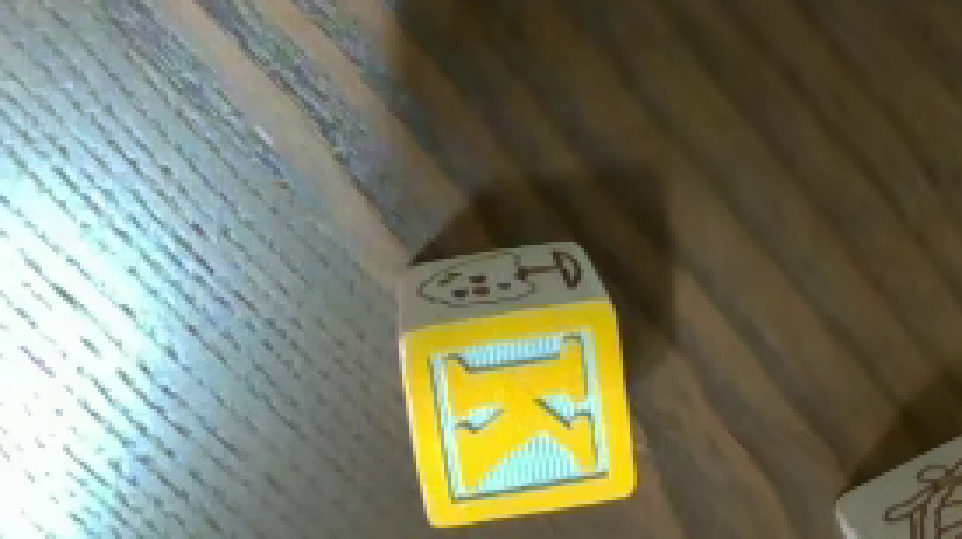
I'd like to know the width of the wooden cube at (512, 355). Reply in plain English.
The estimated width of the wooden cube at (512, 355) is 1.1in.
Compute the depth of the wooden cube at (512, 355) in camera coordinates. Reply in plain English.
In camera coordinates, the wooden cube at (512, 355) has a depth of 6.1in.
